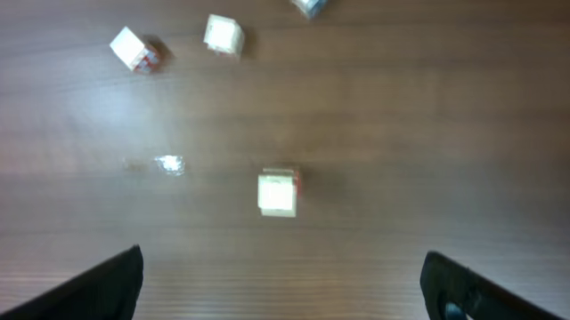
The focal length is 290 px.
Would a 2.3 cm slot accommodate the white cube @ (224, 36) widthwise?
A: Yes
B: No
B: No

